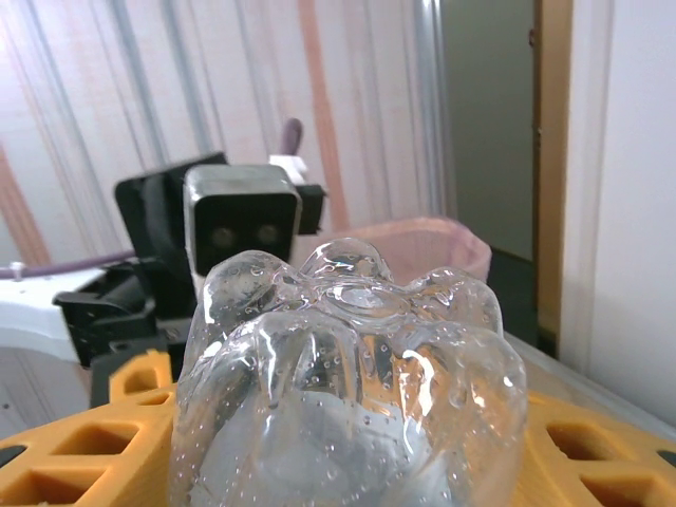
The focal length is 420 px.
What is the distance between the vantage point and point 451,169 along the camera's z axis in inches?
35.53

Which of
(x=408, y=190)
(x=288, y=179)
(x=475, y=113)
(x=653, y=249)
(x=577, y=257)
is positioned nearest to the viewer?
(x=288, y=179)

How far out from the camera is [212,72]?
689 millimetres

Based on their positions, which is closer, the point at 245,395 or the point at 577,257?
the point at 245,395

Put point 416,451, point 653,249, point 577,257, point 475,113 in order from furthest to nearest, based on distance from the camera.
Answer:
point 475,113, point 577,257, point 653,249, point 416,451

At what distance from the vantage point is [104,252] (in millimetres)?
695

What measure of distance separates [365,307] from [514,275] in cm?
291.8

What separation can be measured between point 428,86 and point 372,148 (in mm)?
170

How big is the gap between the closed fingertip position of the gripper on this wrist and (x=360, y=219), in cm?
79.1

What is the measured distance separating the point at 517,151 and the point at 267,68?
7.604 ft

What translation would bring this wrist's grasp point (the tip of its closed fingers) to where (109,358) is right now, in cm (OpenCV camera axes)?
(-8.4, 0.6, 5.8)

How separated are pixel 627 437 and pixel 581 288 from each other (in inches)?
31.95

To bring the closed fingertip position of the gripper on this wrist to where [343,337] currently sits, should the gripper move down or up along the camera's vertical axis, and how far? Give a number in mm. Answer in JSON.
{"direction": "up", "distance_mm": 19}

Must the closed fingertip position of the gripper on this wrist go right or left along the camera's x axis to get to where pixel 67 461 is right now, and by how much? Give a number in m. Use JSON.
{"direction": "left", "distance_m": 0.041}

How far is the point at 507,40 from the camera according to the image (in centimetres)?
244.9

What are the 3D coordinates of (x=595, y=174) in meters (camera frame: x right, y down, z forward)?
(0.428, -0.126, 0.680)

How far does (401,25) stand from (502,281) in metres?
2.226

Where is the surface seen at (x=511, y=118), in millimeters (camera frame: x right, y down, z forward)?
(1104, -828, 2592)

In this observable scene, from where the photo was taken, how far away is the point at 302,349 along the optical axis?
72 millimetres

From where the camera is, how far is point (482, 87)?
2741mm

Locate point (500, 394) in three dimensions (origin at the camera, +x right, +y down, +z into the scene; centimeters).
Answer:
(2.7, 2.4, 6.9)

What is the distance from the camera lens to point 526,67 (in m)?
2.378

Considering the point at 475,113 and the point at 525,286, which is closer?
the point at 525,286

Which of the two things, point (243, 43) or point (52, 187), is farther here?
point (243, 43)

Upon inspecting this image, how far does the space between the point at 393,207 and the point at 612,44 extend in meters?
0.457

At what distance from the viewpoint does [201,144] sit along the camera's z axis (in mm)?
712

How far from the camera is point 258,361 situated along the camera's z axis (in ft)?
0.236
